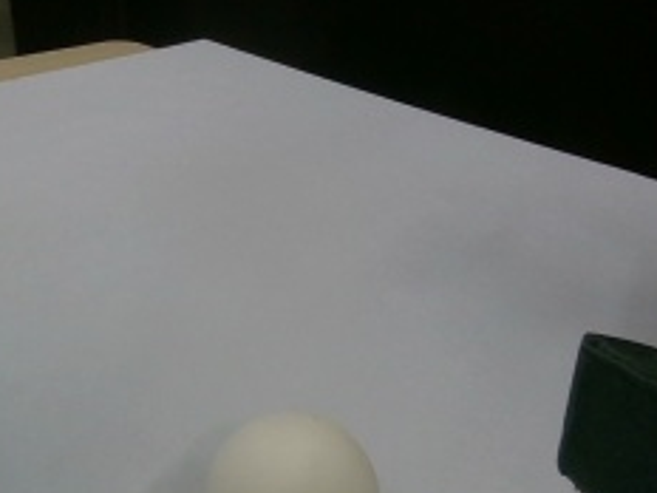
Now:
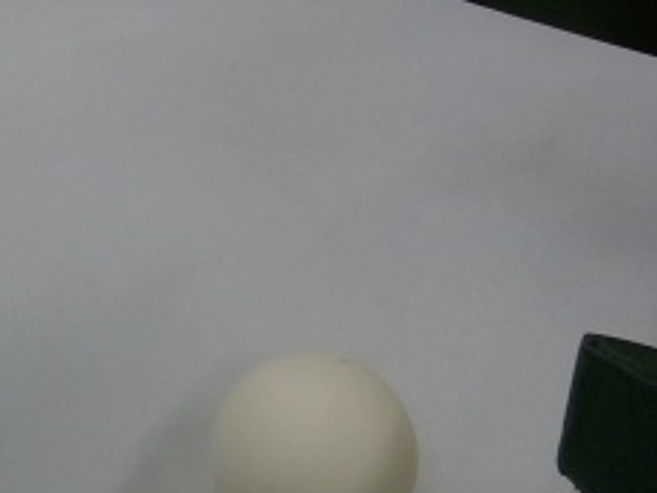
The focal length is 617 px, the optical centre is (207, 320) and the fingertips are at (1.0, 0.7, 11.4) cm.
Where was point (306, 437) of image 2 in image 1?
[286, 477]
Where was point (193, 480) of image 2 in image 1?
out of view
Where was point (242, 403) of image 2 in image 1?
[230, 456]
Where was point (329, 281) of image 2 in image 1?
[307, 355]
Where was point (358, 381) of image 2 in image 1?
[330, 433]
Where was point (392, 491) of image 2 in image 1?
out of view
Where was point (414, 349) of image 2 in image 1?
[383, 413]
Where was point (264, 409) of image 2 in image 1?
[250, 457]
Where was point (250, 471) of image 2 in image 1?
out of view
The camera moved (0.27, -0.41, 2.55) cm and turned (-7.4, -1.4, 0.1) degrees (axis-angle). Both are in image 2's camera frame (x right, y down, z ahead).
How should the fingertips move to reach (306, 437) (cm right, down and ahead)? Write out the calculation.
Match in image 1: (286, 477)
Lens distortion: small
With the camera's turn undone = (286, 477) rotated by (7.4, 1.4, -0.1) degrees = (300, 395)
Shift in y = 395 - 437 = -42 px
Pixels from centre = 395 - 320 = 75 px
Depth = (focal length * move down - pixels from centre * move ahead) / shift = (617 * (-0.41) - 75 * 2.55) / (-42) = (-252.97 - 191.25) / (-42) = -444.22 / (-42) = 10.6 cm
Right of the camera = (x - centre x) * depth / focal length = (306 - 207) * 10.6 / 617 = 1.7 cm
Down from the camera = (y - centre y) * depth / focal length = (437 - 320) * 10.6 / 617 = 2.0 cm
Offset = (right, down, depth) - fingertips = (1.7, 2.0, 10.6) - (1.0, 0.7, 11.4) = (0.7, 1.3, -0.8) cm
If I closed now, would that point be between the fingertips? yes
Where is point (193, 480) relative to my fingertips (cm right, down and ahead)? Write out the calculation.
Match in image 1: out of view, so can't triangulate
Depth: about 13.8 cm
Right of the camera = (x - centre x) * depth / focal length = (193 - 207) * 13.8 / 617 = -0.3 cm
Down from the camera = (y - centre y) * depth / focal length = (480 - 320) * 13.8 / 617 = 3.6 cm
Offset = (right, down, depth) - fingertips = (-0.3, 3.6, 13.8) - (1.0, 0.7, 11.4) = (-1.3, 2.9, 2.4) cm
If I closed now, would that point be between the fingertips? no
